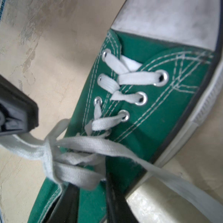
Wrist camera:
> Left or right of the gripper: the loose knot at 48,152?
Left.
